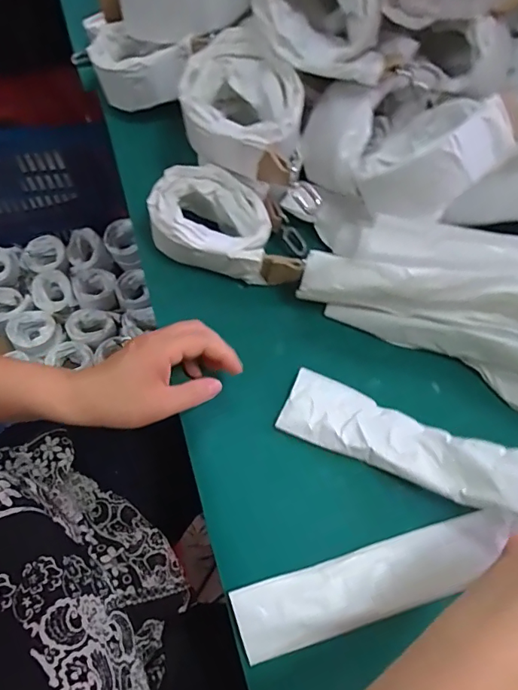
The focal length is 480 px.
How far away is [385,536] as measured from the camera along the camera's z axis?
1.276 ft

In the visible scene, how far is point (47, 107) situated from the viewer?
0.887 metres

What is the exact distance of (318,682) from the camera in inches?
13.57

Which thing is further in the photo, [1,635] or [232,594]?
[232,594]

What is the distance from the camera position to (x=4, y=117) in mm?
893

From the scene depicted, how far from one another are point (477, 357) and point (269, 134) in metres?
0.253

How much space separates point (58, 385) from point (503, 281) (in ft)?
1.104

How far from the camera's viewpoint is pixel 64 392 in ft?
1.112

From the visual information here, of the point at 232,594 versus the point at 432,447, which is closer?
the point at 232,594

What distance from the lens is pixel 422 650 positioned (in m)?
0.283

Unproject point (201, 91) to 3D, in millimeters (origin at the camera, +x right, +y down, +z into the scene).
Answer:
(-49, -206, 418)

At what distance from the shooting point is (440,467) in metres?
0.393

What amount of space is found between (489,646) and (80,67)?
0.619 m

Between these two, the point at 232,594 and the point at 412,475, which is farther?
the point at 412,475

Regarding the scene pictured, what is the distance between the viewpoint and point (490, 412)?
448 millimetres

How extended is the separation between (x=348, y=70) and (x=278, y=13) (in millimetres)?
70

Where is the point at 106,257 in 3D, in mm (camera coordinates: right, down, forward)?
(-358, -200, 1119)

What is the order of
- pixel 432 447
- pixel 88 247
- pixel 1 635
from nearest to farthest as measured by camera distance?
pixel 1 635
pixel 432 447
pixel 88 247

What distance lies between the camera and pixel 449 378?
45.2cm

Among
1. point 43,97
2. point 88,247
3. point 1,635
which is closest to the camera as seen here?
point 1,635

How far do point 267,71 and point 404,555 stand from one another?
41.2 centimetres

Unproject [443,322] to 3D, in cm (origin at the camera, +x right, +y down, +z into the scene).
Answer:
(15.0, -1.6, 41.7)

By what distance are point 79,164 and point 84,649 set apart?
0.952 metres
